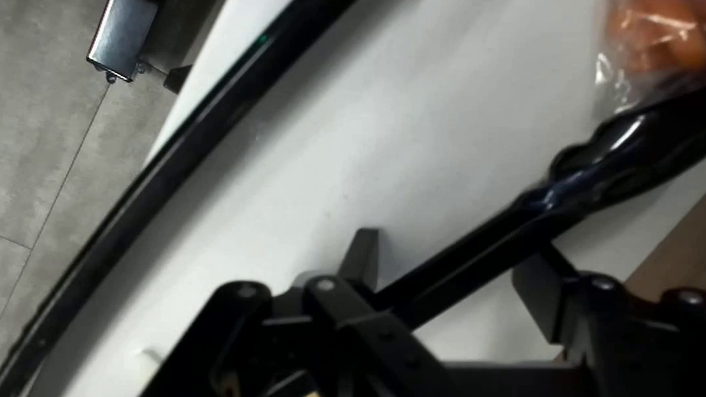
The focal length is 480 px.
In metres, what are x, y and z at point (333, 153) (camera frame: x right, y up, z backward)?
(-0.006, 0.014, -0.152)

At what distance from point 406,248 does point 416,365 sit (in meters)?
0.080

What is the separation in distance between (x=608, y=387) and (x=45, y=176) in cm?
110.3

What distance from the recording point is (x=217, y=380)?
3.51 inches

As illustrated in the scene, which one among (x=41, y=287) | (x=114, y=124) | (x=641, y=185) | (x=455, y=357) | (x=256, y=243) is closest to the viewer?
(x=641, y=185)

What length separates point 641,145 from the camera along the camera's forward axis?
0.426ft

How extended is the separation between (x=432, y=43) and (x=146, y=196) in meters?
0.095

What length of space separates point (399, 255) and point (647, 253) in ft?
0.312

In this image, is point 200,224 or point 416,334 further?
point 416,334

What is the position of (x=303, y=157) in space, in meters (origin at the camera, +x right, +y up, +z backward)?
(-0.015, 0.013, -0.151)

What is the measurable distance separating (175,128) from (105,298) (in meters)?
0.061

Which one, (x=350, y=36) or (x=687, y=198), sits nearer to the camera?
(x=350, y=36)

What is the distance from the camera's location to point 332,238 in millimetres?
160

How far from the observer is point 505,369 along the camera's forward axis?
0.095m

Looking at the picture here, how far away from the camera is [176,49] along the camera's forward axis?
0.932 meters

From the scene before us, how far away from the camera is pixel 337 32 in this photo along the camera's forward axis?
5.57 inches

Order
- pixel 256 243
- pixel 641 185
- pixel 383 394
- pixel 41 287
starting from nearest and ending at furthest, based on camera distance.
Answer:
pixel 383 394, pixel 641 185, pixel 256 243, pixel 41 287

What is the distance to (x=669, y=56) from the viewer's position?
142mm

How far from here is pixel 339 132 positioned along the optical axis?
15.0 cm

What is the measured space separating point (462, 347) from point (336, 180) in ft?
0.266

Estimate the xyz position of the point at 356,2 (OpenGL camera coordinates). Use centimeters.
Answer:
(0.1, 5.6, -14.0)

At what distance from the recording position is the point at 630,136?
0.429ft

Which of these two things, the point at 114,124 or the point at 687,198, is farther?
the point at 114,124
